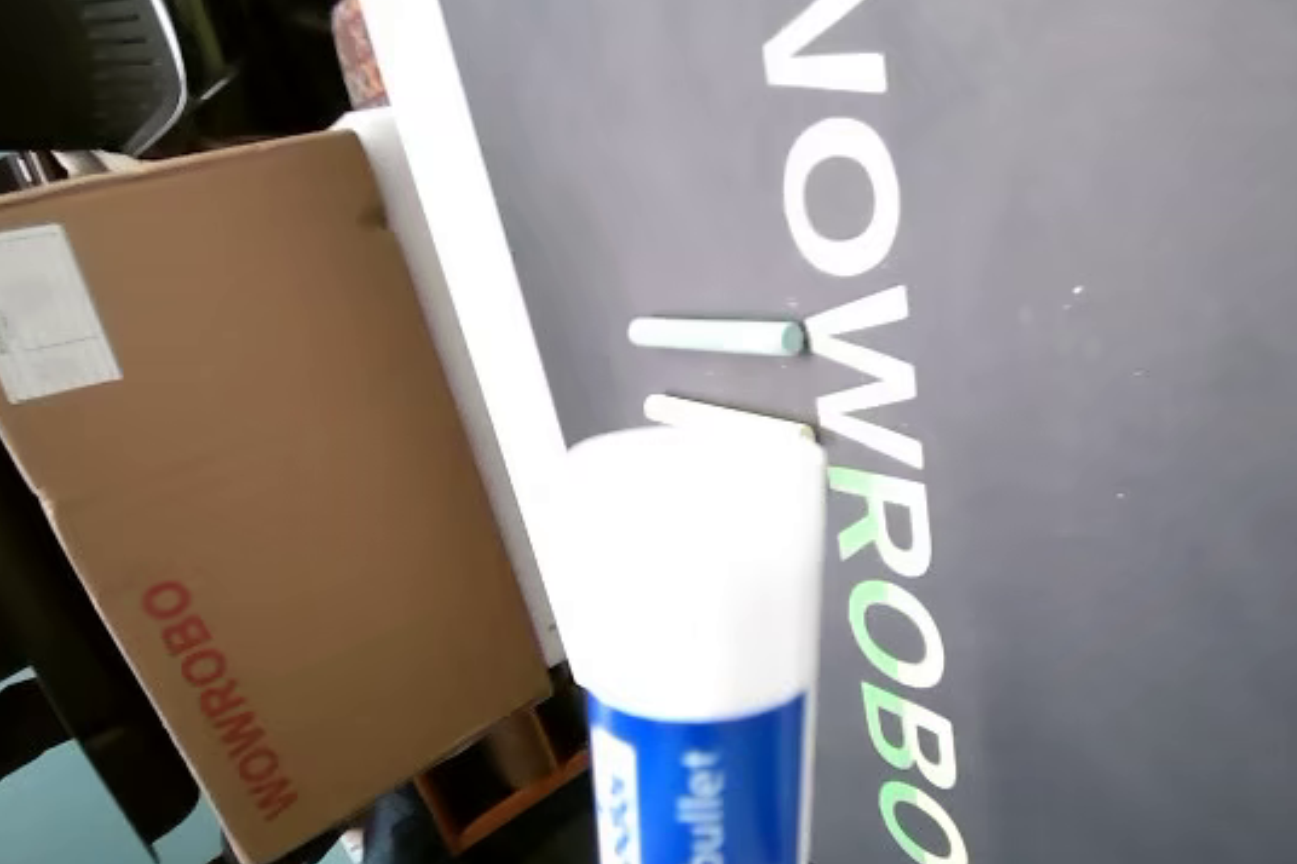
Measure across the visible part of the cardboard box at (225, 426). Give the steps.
Actual size: about 38.9 cm
Edge pixels: (133, 175), (364, 804)
Apparent size = sqrt((364 - 133)^2 + (804 - 175)^2) = 670 px
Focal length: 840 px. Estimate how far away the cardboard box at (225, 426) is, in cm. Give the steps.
Distance from the camera = focal length * actual size / apparent size = 840 * 38.9 / 670 = 48.8 cm
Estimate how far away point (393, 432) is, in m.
0.522
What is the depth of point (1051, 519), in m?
0.209
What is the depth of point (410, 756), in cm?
57.7
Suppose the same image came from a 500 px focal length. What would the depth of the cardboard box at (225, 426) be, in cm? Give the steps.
Distance from the camera = focal length * actual size / apparent size = 500 * 38.9 / 670 = 29.0 cm
